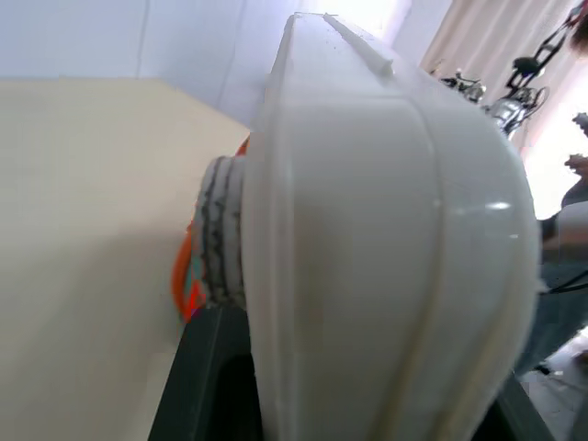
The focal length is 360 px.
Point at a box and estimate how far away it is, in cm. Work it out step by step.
Location: (387, 238)
Edges: (242, 227), (537, 227)
Size in the image = 537 - 242 = 295 px
True size ≈ 5.3 cm
Depth = focal length × true size / size in the image = 360 × 5.3 / 295 = 6.5 cm
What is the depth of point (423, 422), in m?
0.064
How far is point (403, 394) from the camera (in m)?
0.064
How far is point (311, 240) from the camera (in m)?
0.063
